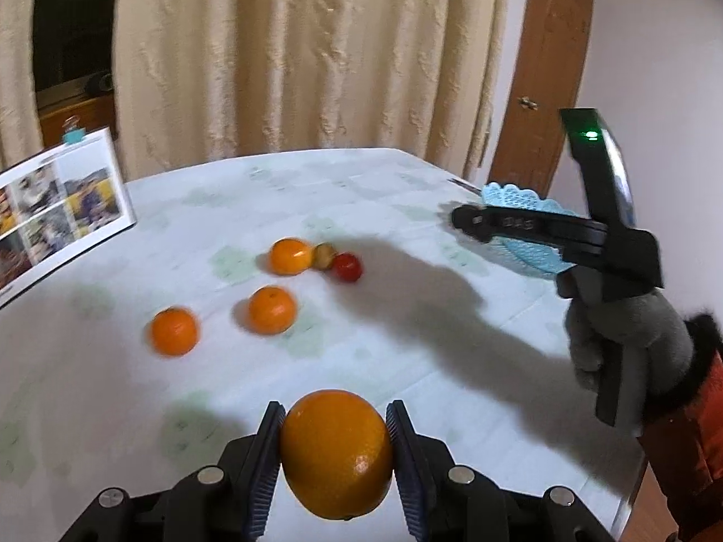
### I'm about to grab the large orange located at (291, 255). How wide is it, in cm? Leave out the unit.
4.1

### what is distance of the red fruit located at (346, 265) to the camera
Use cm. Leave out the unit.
32.0

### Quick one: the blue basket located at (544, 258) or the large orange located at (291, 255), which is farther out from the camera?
blue basket

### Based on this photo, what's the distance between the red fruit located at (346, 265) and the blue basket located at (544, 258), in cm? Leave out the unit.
25.7

